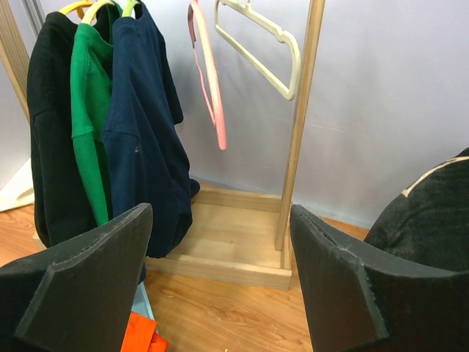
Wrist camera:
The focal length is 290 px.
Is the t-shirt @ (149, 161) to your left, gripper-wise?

yes

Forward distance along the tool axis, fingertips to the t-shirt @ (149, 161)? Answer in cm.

about 17.4 centimetres

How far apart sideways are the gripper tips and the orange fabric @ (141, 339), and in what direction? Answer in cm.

left: 12.5 centimetres

